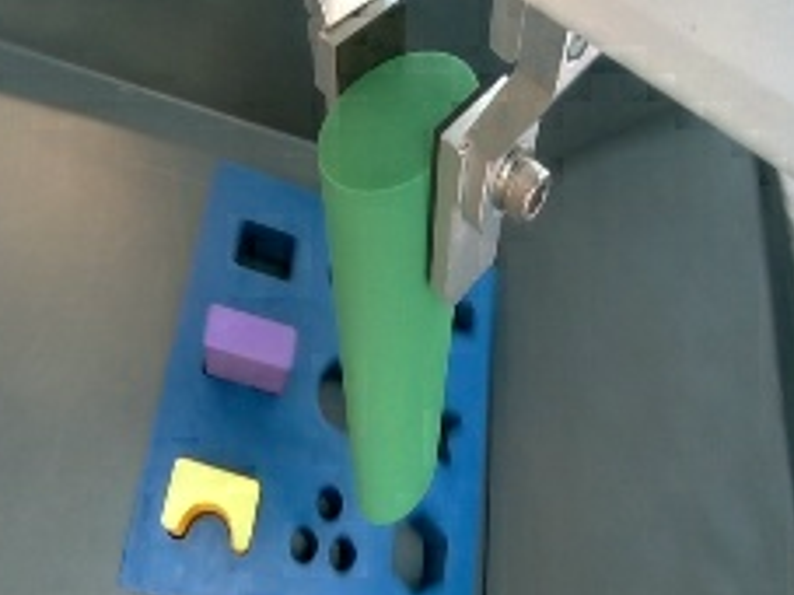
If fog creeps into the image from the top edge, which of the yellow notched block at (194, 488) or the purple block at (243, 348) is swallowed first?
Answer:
the purple block
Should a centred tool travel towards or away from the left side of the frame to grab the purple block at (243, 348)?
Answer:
towards
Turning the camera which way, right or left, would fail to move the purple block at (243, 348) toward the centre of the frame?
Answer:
right
